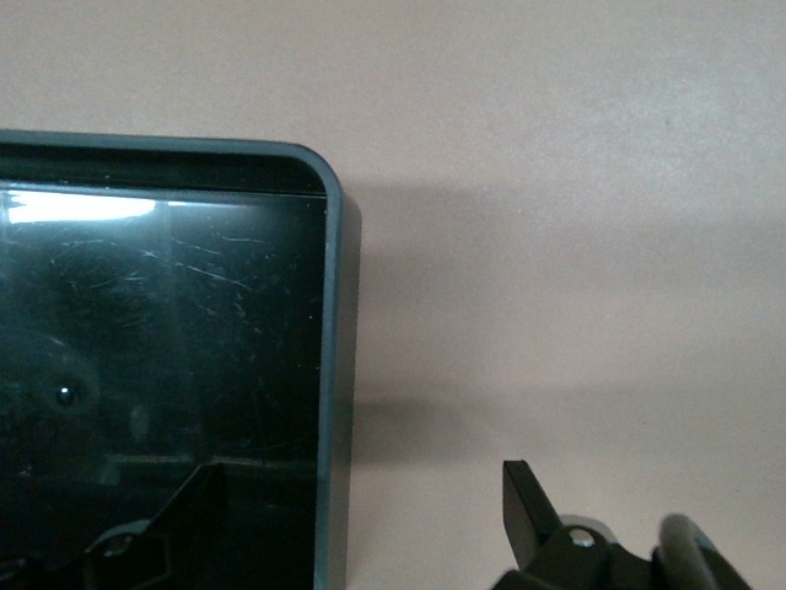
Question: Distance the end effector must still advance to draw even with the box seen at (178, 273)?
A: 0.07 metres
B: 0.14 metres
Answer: A: 0.07 metres

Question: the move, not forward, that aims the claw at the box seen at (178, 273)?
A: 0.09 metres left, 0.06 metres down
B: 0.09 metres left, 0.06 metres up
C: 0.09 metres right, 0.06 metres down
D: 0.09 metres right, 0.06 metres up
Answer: B: 0.09 metres left, 0.06 metres up

